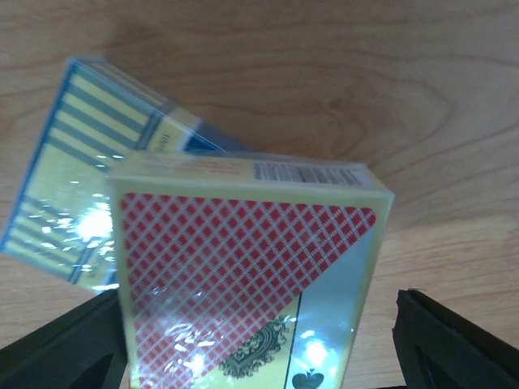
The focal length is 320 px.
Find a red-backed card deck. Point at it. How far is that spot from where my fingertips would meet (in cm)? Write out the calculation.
Where the fingertips would meet: at (263, 306), depth ≈ 9.5 cm
Red-backed card deck: at (240, 250), depth ≈ 7.3 cm
Forward = object depth - fingertip depth = 7.3 - 9.5 = -2.2 cm
Right of the fingertips ≈ -0.6 cm
Down from the fingertips ≈ -2.1 cm
Total distance = √(forward² + right² + down²) = √((-2.2)² + (-0.6)² + (-2.1)²) = 3.1 cm
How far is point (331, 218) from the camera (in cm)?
7.1
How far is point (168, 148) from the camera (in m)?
0.09
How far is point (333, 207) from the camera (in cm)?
7.0
